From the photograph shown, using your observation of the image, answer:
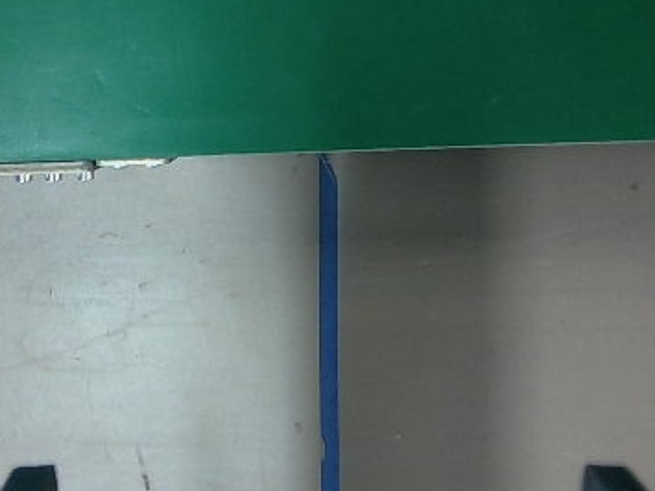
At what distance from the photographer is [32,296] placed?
1.490 ft

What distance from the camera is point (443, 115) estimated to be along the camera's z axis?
37.9cm

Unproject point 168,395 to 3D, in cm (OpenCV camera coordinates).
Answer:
(-8.7, 8.2, 46.9)

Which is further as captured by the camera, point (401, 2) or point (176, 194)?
point (176, 194)

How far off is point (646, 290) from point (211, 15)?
0.273 meters

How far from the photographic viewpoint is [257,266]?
0.457 meters

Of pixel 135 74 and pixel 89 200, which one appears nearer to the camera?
pixel 135 74

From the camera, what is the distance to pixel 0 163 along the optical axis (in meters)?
0.371

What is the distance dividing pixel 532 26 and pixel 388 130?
0.252 ft

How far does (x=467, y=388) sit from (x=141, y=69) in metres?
0.246

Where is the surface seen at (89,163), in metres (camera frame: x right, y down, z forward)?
(-0.106, -0.036, 0.373)

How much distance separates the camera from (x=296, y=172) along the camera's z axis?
44.9cm

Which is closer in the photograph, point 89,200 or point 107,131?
point 107,131

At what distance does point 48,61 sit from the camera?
365 mm

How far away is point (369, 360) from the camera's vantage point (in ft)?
1.546

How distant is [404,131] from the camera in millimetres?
379

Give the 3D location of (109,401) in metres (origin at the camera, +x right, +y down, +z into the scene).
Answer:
(-0.119, 0.085, 0.468)

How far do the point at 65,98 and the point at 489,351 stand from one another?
258 millimetres

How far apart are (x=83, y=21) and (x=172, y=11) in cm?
3.9

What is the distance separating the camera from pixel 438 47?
0.374 metres

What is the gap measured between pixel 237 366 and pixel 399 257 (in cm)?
10.6
